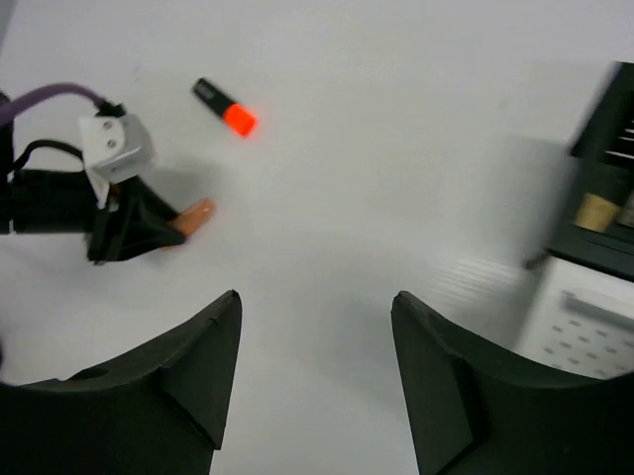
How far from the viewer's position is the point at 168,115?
0.50 metres

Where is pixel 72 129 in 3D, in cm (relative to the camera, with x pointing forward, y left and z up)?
(56.7, 36.9, 16.7)

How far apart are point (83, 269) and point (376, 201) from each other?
406 millimetres

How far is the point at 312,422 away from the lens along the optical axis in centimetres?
37.0

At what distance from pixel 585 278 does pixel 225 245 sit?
0.34 meters

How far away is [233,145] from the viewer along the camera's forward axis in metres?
0.45

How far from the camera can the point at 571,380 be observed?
6.7 centimetres

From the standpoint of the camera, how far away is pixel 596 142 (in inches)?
7.83

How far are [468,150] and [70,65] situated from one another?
1.974ft

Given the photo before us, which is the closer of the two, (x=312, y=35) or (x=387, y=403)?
(x=387, y=403)

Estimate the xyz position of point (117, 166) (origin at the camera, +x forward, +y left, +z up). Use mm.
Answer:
(294, 157, 57)

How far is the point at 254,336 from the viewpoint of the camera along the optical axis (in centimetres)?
40.5

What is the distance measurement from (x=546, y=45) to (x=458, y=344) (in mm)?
354

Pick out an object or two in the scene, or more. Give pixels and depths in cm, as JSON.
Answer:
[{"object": "beige eraser", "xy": [598, 213], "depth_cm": 27.3}, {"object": "black organiser", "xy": [599, 158], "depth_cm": 19.9}, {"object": "white box", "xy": [594, 331], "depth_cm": 27.5}]

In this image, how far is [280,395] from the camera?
38.6 cm

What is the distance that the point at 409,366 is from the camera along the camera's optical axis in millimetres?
121

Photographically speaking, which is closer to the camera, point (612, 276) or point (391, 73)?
point (612, 276)
